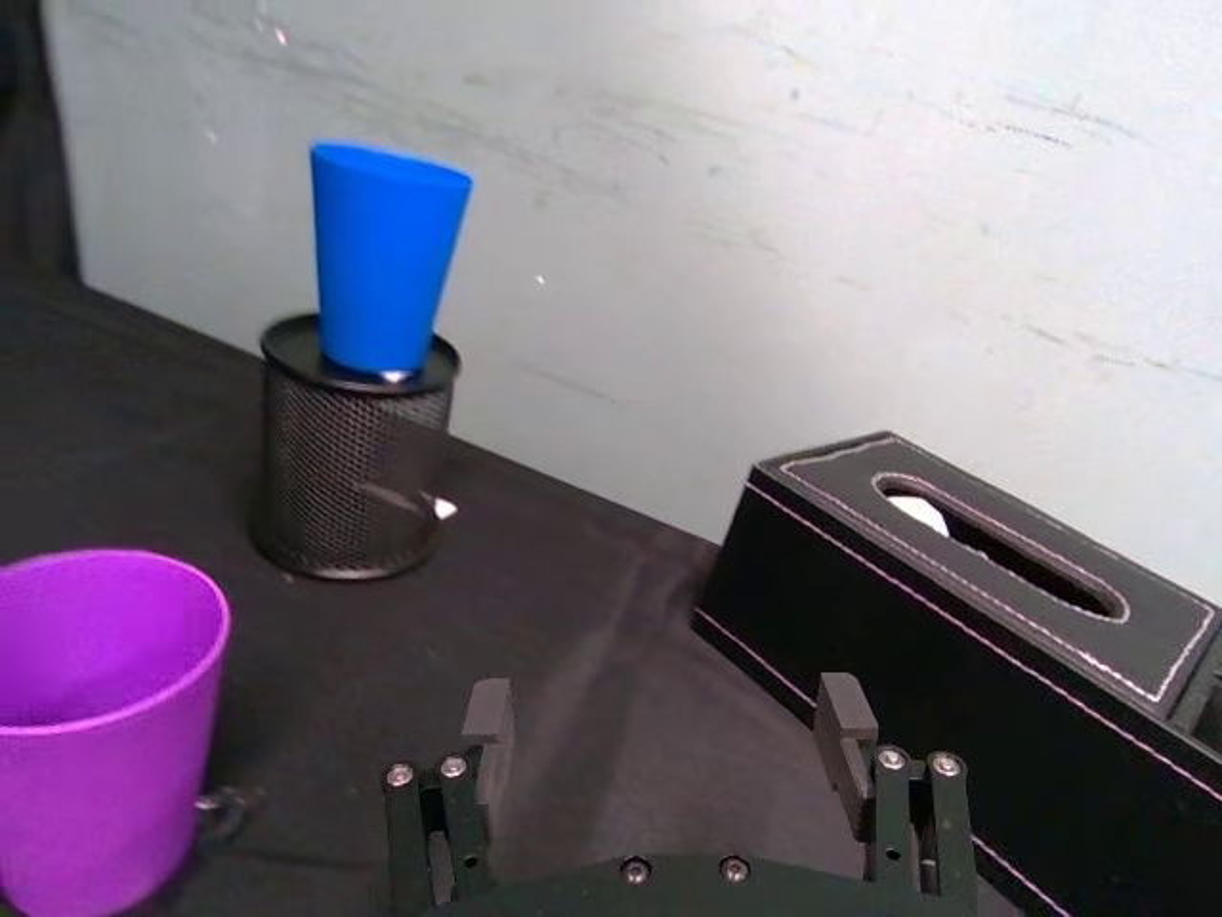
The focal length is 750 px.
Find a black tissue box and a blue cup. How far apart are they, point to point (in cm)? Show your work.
Black tissue box: at (1007, 644), depth ≈ 26.4 cm
Blue cup: at (388, 209), depth ≈ 27.8 cm
Difference across the image ≈ 27.3 cm
Depth difference = 27.8 − 26.4 = 1.4 cm
Total distance = √(difference across the image² + depth difference²) = √(27.3² + 1.4²) = 27.3 cm
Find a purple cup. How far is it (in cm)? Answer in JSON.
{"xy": [111, 635], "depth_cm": 21.1}
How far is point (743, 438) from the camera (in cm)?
70.6
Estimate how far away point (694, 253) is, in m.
0.660
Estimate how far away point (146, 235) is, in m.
0.897
